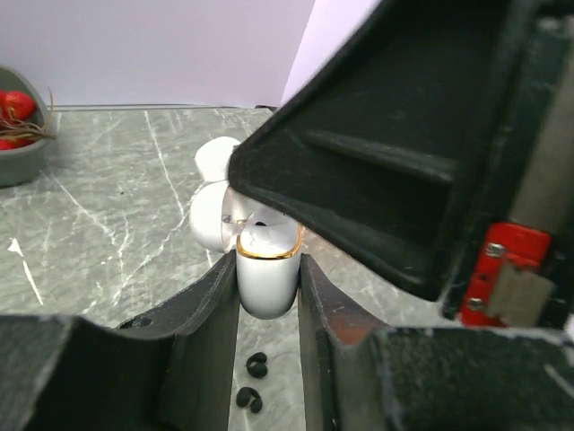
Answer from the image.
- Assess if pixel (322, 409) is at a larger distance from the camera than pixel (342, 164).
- No
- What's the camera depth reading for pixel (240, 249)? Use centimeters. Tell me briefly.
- 11.9cm, roughly.
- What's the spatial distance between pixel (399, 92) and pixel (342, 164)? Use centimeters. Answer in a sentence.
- My estimate is 2.3cm.
